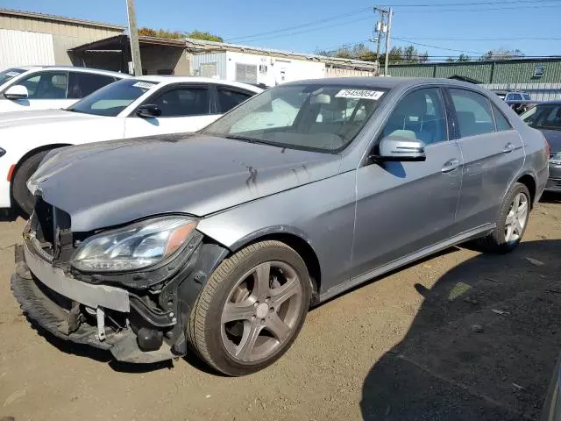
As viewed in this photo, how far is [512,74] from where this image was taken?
1555 inches

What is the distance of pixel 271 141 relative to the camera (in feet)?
10.9

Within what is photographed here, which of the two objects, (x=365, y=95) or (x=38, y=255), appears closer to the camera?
(x=38, y=255)

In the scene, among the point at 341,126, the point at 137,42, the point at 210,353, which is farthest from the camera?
the point at 137,42

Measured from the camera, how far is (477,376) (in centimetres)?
272

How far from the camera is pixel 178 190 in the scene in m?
2.38

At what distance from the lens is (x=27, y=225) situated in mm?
3027

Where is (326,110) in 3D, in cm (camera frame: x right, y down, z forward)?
(35, -75, 350)

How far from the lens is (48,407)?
7.79 ft

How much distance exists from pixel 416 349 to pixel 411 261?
78 cm

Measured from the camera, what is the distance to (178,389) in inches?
100.0

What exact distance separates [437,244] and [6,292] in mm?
3388

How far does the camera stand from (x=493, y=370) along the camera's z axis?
2785 millimetres

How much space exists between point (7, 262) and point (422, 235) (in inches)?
139

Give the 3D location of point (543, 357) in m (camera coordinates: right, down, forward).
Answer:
(1.65, 0.92, 2.93)

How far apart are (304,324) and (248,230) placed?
1.14 m

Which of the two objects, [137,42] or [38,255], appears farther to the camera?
[137,42]

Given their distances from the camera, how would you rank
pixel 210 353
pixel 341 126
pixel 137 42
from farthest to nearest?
pixel 137 42
pixel 341 126
pixel 210 353

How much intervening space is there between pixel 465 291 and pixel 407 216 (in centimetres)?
105

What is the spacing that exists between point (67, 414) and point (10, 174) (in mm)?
3366

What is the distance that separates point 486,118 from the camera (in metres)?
4.25

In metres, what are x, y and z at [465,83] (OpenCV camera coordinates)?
(1.65, -1.14, 4.18)
